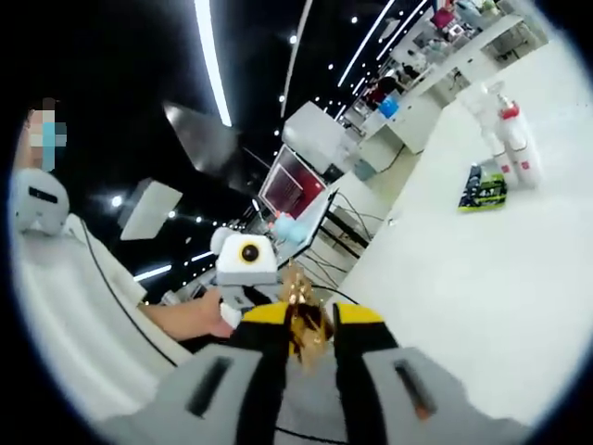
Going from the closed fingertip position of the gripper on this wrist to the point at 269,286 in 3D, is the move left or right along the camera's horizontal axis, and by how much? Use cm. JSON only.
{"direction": "left", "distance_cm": 6.3}

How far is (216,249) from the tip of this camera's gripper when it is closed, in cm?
17.0

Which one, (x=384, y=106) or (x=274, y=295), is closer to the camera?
(x=274, y=295)

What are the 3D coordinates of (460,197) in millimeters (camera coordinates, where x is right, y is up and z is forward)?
(332, 44, 332)

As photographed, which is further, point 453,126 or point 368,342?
point 453,126

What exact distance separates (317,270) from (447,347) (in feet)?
5.80

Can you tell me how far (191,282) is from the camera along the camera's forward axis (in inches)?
185.67

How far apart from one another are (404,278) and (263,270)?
10.98 inches

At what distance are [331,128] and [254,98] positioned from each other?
2.16 m

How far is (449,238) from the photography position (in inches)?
11.72

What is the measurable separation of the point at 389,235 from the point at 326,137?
445.8 centimetres

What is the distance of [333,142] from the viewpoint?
14.746 feet

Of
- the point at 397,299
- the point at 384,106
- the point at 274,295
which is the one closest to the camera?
the point at 274,295

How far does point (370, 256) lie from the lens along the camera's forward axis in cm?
52.9

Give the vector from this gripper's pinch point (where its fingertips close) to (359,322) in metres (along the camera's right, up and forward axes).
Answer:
(0.014, 0.002, -0.042)

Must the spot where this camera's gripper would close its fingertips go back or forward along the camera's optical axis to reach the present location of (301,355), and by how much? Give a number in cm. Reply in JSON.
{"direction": "back", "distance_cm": 2.1}

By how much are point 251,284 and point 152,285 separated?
5.39 meters

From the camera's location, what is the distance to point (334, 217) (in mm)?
873

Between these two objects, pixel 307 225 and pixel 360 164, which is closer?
pixel 307 225

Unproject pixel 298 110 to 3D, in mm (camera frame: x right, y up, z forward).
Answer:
(-298, 2758, 4508)

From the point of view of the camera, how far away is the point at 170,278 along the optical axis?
163.53 inches

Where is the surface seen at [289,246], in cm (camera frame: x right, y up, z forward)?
(-7.1, -10.0, 65.7)

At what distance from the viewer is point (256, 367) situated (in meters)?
0.05

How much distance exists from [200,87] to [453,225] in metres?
2.79

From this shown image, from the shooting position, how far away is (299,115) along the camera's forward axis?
449.4cm

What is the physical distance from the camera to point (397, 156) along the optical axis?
355.1 centimetres

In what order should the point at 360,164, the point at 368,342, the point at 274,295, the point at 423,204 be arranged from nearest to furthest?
the point at 368,342, the point at 274,295, the point at 423,204, the point at 360,164
